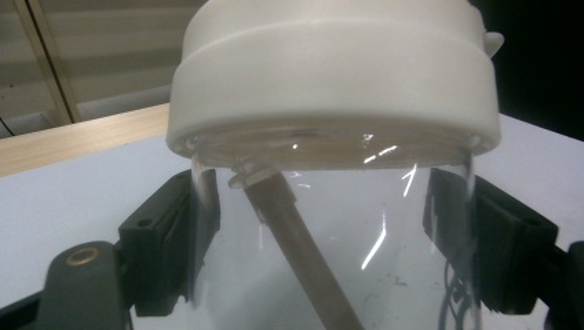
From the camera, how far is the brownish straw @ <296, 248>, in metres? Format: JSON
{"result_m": 0.061}
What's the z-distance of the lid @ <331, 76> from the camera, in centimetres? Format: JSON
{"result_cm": 5.5}
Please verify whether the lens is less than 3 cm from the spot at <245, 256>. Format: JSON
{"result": false}
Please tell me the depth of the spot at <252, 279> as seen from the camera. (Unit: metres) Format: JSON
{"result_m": 0.065}
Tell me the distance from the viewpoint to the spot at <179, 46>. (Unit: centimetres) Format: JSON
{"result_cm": 135.0}
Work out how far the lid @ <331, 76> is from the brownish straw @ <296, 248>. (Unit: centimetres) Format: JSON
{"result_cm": 3.4}
